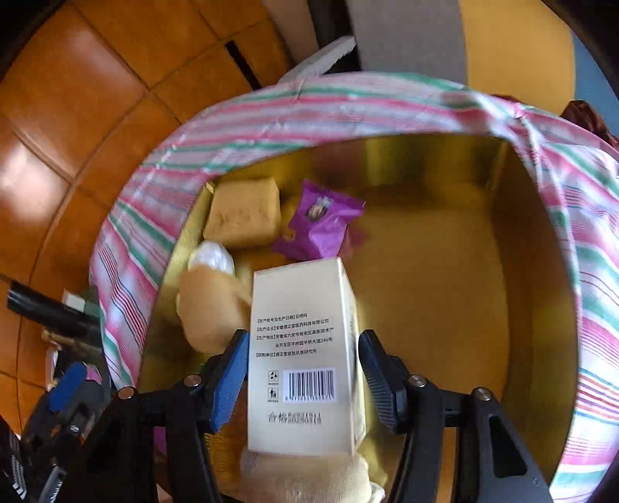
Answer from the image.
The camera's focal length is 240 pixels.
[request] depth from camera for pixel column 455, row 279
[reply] ~137 millimetres
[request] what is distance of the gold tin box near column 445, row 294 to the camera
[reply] ~136 millimetres
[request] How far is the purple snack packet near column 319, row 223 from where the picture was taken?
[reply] ~162 millimetres
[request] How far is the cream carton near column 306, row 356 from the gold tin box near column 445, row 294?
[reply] ~101 millimetres
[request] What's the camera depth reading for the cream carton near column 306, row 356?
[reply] ~101 millimetres
